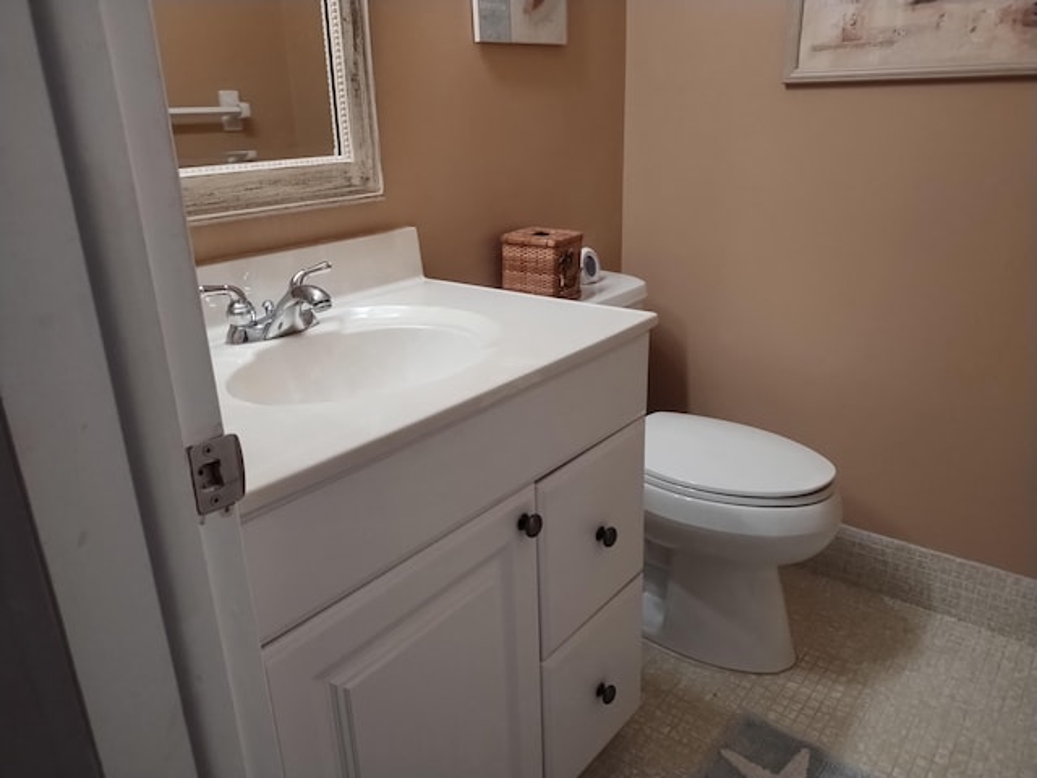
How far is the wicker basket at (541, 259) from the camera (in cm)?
153.4
